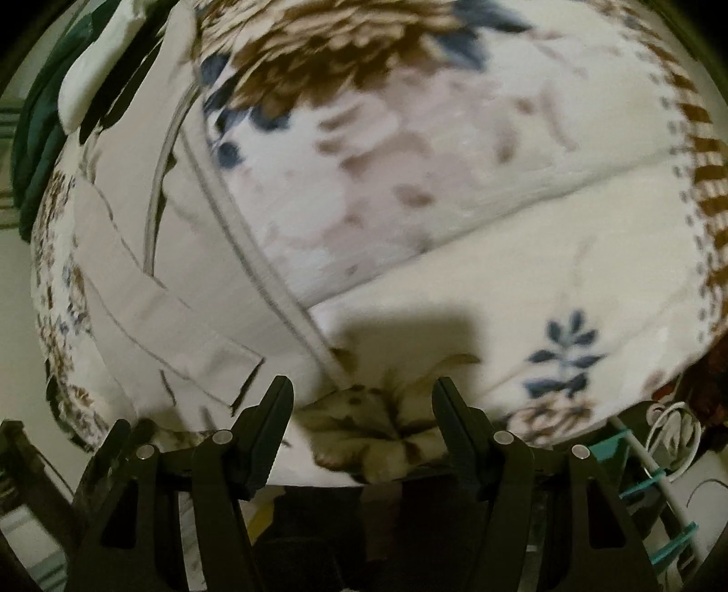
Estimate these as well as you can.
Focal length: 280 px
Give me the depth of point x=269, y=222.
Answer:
138 millimetres
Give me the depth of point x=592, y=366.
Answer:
115 millimetres
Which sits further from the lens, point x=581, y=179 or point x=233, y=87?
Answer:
point x=233, y=87
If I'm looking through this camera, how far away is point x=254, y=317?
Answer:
158 millimetres
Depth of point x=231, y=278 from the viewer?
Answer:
153 millimetres
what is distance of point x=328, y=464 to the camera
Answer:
186 millimetres
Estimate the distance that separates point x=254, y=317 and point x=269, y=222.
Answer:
56 millimetres
